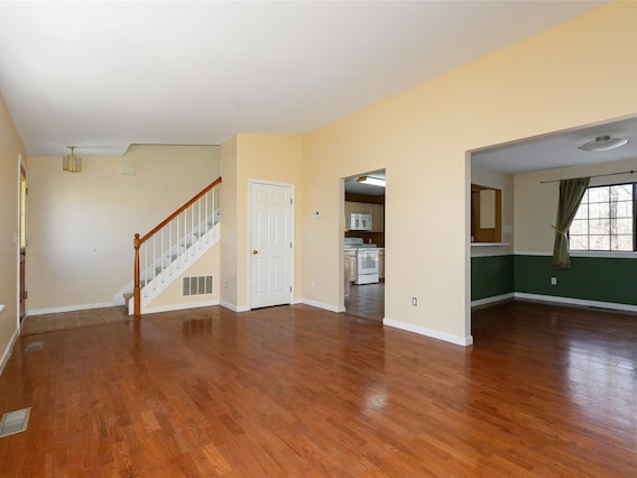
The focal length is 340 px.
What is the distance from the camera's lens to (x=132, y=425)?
210 centimetres

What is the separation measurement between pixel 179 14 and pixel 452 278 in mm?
3497

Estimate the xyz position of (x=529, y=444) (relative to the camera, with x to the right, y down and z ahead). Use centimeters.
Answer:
(119, 116, 192)

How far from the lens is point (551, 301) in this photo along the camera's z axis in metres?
6.54

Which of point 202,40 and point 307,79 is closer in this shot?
point 202,40

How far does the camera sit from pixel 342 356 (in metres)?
3.36

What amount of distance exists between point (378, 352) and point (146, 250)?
4615 millimetres

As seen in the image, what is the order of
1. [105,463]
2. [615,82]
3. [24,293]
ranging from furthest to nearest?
[24,293] → [615,82] → [105,463]

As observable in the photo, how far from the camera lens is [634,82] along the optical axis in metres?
2.52

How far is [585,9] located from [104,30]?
376 centimetres

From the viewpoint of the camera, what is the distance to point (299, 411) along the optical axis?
229 cm

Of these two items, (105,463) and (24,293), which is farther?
(24,293)

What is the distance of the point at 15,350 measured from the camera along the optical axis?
3.51m

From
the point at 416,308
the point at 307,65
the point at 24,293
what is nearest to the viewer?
the point at 307,65

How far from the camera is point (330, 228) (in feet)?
17.7

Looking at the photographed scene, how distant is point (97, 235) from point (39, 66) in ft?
12.1

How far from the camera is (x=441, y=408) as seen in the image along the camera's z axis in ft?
7.62

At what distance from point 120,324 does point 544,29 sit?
5803 millimetres

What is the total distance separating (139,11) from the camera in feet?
7.81

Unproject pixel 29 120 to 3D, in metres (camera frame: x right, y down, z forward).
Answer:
(-3.58, -1.47, 4.12)

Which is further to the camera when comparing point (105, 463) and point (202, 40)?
point (202, 40)

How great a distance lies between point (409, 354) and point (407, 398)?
0.98 metres

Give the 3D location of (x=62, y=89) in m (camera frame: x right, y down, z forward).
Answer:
(-2.65, -1.55, 3.44)
